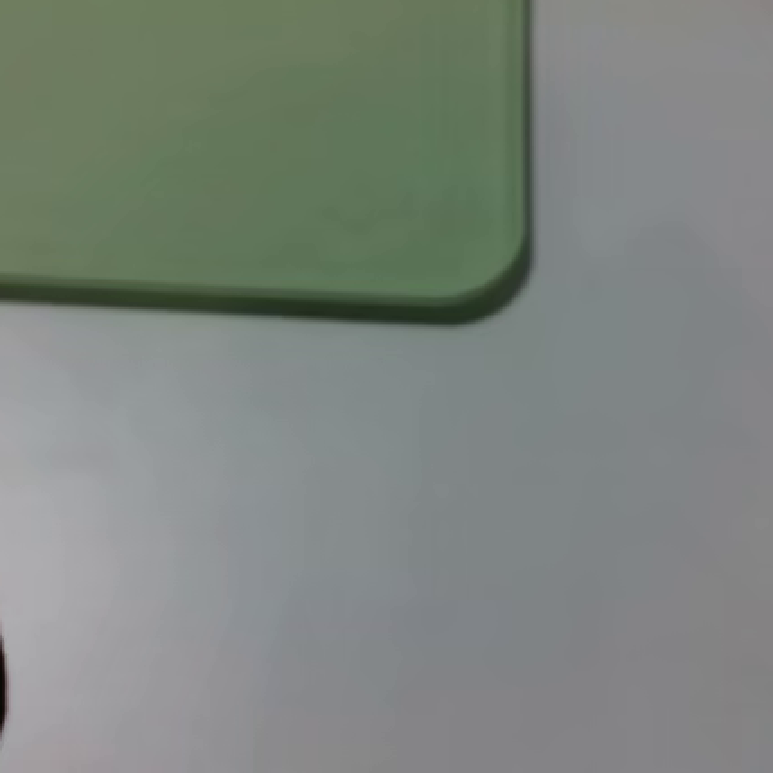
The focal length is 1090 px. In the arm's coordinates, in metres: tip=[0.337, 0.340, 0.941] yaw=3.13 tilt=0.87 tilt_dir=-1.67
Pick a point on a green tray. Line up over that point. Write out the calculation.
Green tray: pixel (184, 108)
Spot straight below the gripper: below the image
Gap right in the image ~ -0.062 m
Gap up in the image ~ 0.225 m
Image right, in the arm's axes = (cos(yaw), sin(yaw)) = (cos(3.13), sin(3.13)) = (-1.000, 0.012)
Image up, in the arm's axes = (-sin(yaw), cos(yaw)) = (-0.012, -1.000)
Move = gap right * image right + gap up * image up = -0.062 * (-1.000, 0.012) + 0.225 * (-0.012, -1.000) = (0.059, -0.226) m
Goal = tip + move = (0.337, 0.340) + (0.059, -0.226) = (0.396, 0.114) m
Length of the move = sqrt(0.059**2 + (-0.226)**2) = 0.234 m
Lined up before moving (within 0.02 m)? 0.234 >= 0.02, so no
